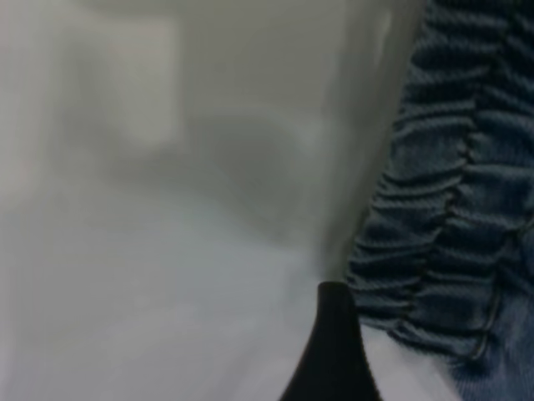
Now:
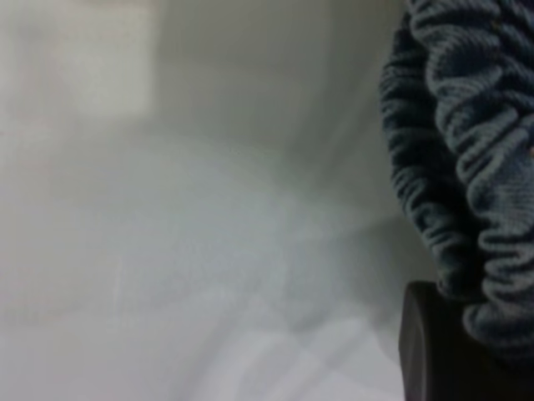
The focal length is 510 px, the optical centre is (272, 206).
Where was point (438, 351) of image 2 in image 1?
on the gripper
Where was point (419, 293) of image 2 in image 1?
on the gripper
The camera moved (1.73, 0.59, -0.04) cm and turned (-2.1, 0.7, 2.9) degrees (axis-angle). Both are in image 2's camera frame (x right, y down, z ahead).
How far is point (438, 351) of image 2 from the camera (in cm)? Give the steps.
In image 1: it moves with the camera, so can't triangulate
Depth by eye: about 9.5 cm
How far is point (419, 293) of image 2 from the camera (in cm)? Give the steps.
In image 1: it moves with the camera, so can't triangulate
Depth by eye: about 12.1 cm
